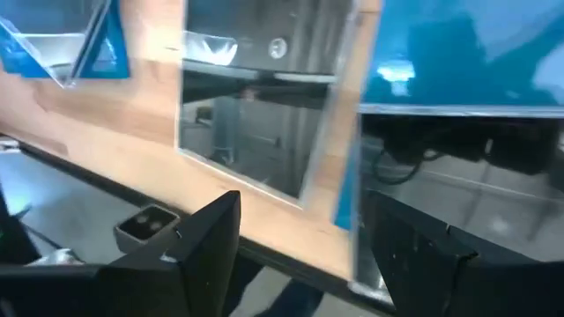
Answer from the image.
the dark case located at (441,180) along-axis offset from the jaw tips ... 4.7 centimeters
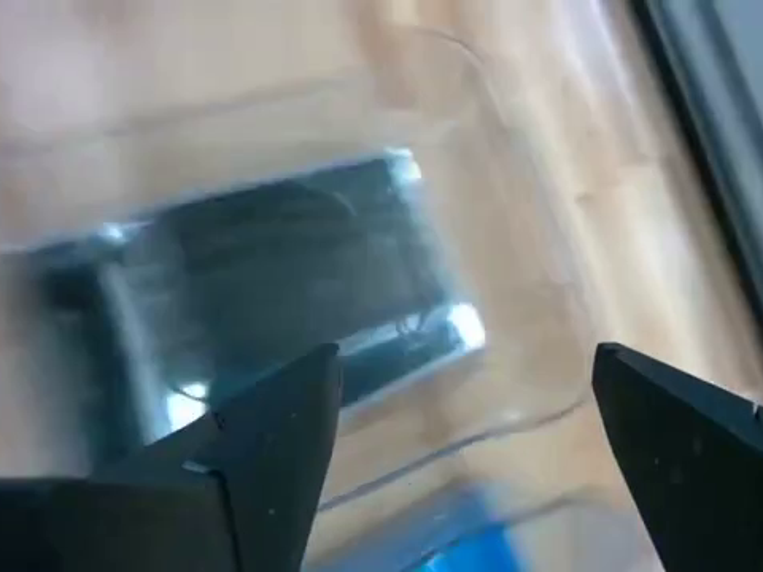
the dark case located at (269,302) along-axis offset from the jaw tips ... 16.0 centimeters
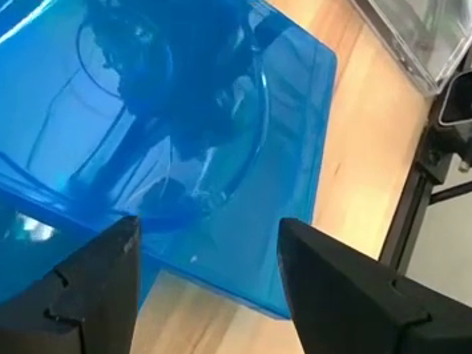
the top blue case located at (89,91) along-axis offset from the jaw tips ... 5.8 centimeters
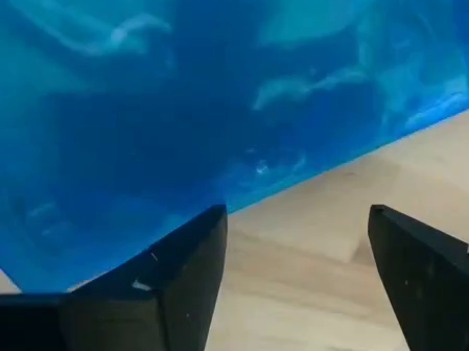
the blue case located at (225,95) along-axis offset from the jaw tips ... 1.0 centimeters
